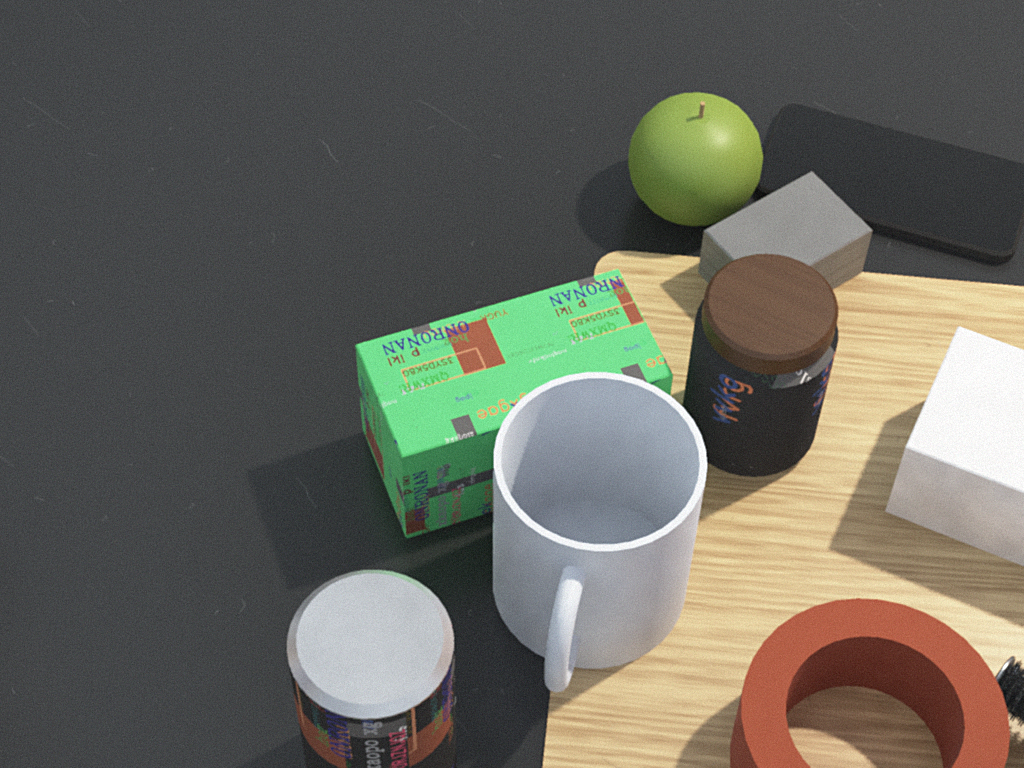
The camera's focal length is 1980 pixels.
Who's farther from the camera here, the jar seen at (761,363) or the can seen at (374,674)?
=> The jar, it's more distant.
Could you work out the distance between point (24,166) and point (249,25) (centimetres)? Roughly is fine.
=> Somewhere around 16 centimeters.
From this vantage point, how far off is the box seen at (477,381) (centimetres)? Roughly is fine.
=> Roughly 91 centimeters from the viewpoint.
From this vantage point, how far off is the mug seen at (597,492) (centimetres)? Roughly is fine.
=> 95 centimeters, roughly.
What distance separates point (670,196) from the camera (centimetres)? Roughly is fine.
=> It's about 102 centimeters away.
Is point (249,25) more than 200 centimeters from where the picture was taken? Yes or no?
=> No
